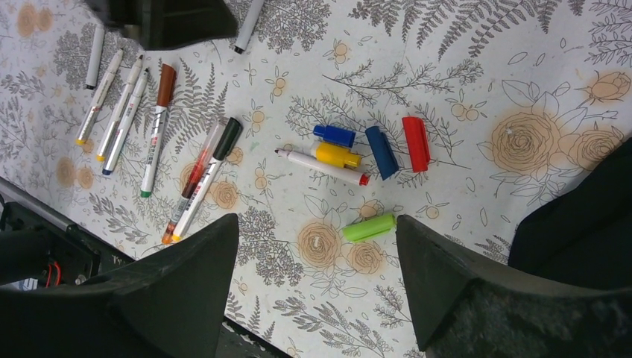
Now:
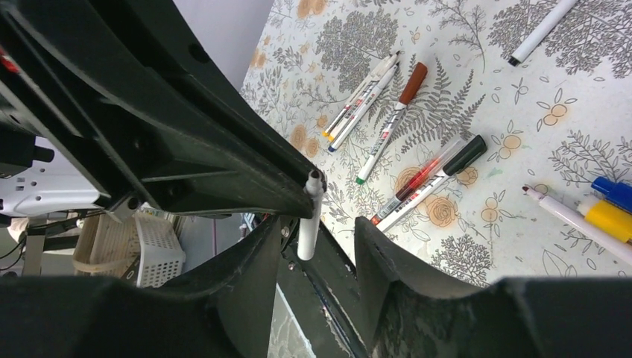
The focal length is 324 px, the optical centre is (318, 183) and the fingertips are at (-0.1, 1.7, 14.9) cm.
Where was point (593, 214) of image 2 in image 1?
[319, 154]
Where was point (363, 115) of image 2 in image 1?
[129, 127]
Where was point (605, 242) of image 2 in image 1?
[334, 172]
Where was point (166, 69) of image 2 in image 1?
out of view
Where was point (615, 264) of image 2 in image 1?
[345, 186]
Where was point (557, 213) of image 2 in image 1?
[302, 163]
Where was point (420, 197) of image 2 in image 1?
[203, 188]
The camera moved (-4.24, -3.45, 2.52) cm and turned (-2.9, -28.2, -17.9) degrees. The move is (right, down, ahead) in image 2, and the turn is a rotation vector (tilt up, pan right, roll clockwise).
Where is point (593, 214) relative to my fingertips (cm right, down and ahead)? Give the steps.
Same point in image 1: (319, 154)
Lens distortion: small
With the camera's turn undone = (319, 154) rotated by (2.9, 28.2, 17.9) degrees = (505, 162)
Disparity in x = 505 - 593 = -88 px
Pixels from centre = 505 - 318 = 187 px
Depth = (focal length × move right - pixels from centre × move ahead) / disparity = (324 × (-4.24) - 187 × 2.52) / (-88) = (-1373.76 - 471.24) / (-88) = -1845 / (-88) = 21.0 cm
Right of the camera ≈ 18.1 cm
Down from the camera ≈ 2.0 cm
Offset = (right, down, depth) - fingertips = (18.1, 2.0, 21.0) - (-0.1, 1.7, 14.9) = (18.2, 0.3, 6.1) cm
Between the fingers? no
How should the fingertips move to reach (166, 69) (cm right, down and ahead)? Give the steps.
Same point in image 1: out of view, so can't triangulate
Depth ≈ 13.0 cm
Right of the camera = (x - centre x) × depth / focal length = (166 - 318) × 13.0 / 324 = -6.1 cm
Down from the camera = (y - centre y) × depth / focal length = (69 - 183) × 13.0 / 324 = -4.6 cm
Offset = (right, down, depth) - fingertips = (-6.1, -4.6, 13.0) - (-0.1, 1.7, 14.9) = (-6.0, -6.3, -1.9) cm
Between the fingers? no
